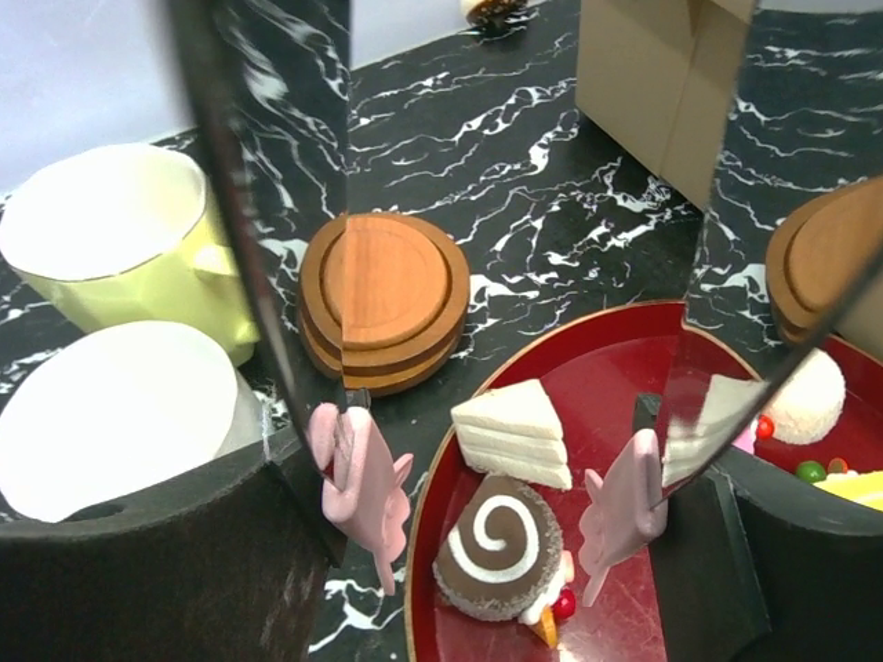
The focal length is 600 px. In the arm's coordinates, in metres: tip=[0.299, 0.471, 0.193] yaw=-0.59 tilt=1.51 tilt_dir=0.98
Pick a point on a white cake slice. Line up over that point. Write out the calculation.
White cake slice: at (508, 428)
Spot straight below the gripper: (499, 562)
Gap right in the image ≈ 0.004 m
Gap up in the image ≈ 0.053 m
Image right, in the arm's axes = (cos(yaw), sin(yaw)) = (cos(-0.59), sin(-0.59)) = (0.831, -0.556)
Image up, in the arm's axes = (-sin(yaw), cos(yaw)) = (0.556, 0.831)
Move = gap right × image right + gap up × image up = 0.004 × (0.831, -0.556) + 0.053 × (0.556, 0.831) = (0.033, 0.042) m
Goal = tip + move = (0.299, 0.471) + (0.033, 0.042) = (0.332, 0.513) m
Length of the move = √(0.033² + 0.042²) = 0.053 m
Lined up to begin with (within 0.02 m)? 0.053 ≥ 0.02, so no
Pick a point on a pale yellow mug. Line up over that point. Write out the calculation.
Pale yellow mug: at (111, 237)
Spot straight below the gripper: (499, 562)
Gap right in the image ≈ -0.165 m
Gap up in the image ≈ 0.110 m
Image right, in the arm's axes = (cos(yaw), sin(yaw)) = (cos(-0.59), sin(-0.59)) = (0.831, -0.556)
Image up, in the arm's axes = (-sin(yaw), cos(yaw)) = (0.556, 0.831)
Move = gap right × image right + gap up × image up = -0.165 × (0.831, -0.556) + 0.110 × (0.556, 0.831) = (-0.076, 0.183) m
Goal = tip + move = (0.299, 0.471) + (-0.076, 0.183) = (0.223, 0.654) m
Length of the move = √((-0.076)² + 0.183²) = 0.198 m
Lined up to begin with (within 0.02 m)? 0.198 ≥ 0.02, so no
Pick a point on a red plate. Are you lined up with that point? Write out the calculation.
Red plate: at (598, 362)
Spot straight below the gripper: (499, 562)
Gap right in the image ≈ 0.057 m
Gap up in the image ≈ 0.122 m
Image right, in the arm's axes = (cos(yaw), sin(yaw)) = (cos(-0.59), sin(-0.59)) = (0.831, -0.556)
Image up, in the arm's axes = (-sin(yaw), cos(yaw)) = (0.556, 0.831)
Move = gap right × image right + gap up × image up = 0.057 × (0.831, -0.556) + 0.122 × (0.556, 0.831) = (0.115, 0.070) m
Goal = tip + move = (0.299, 0.471) + (0.115, 0.070) = (0.414, 0.541) m
Length of the move = √(0.115² + 0.070²) = 0.135 m
Lined up (within 0.02 m)? 0.135 ≥ 0.02, so no
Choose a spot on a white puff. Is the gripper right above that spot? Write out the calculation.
White puff: at (805, 407)
Spot straight below the gripper: (499, 562)
Gap right in the image ≈ 0.161 m
Gap up in the image ≈ 0.080 m
Image right, in the arm's axes = (cos(yaw), sin(yaw)) = (cos(-0.59), sin(-0.59)) = (0.831, -0.556)
Image up, in the arm's axes = (-sin(yaw), cos(yaw)) = (0.556, 0.831)
Move = gap right × image right + gap up × image up = 0.161 × (0.831, -0.556) + 0.080 × (0.556, 0.831) = (0.178, -0.023) m
Goal = tip + move = (0.299, 0.471) + (0.178, -0.023) = (0.477, 0.448) m
Length of the move = √(0.178² + (-0.023)²) = 0.179 m
Lined up (within 0.02 m)? 0.179 ≥ 0.02, so no
